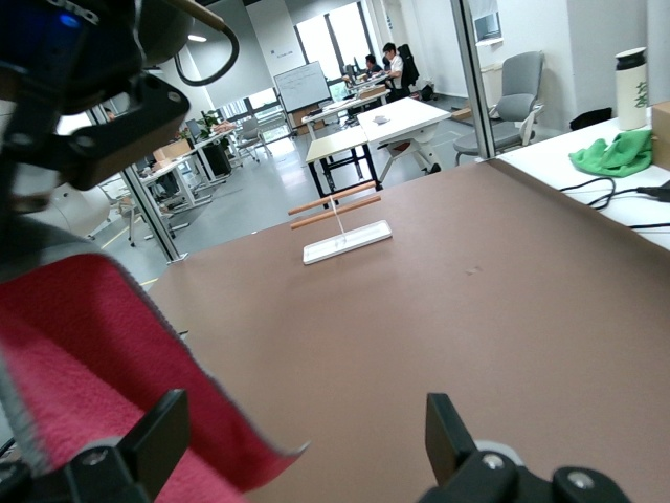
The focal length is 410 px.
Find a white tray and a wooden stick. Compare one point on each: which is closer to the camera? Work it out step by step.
White tray: at (378, 231), depth ≈ 107.6 cm
Wooden stick: at (354, 204), depth ≈ 125.1 cm
Depths: 107.6 < 125.1
Closer: white tray
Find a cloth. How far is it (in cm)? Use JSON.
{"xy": [620, 159], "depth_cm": 93.8}
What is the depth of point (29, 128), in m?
0.165
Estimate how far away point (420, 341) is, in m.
0.639
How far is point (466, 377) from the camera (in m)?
0.542
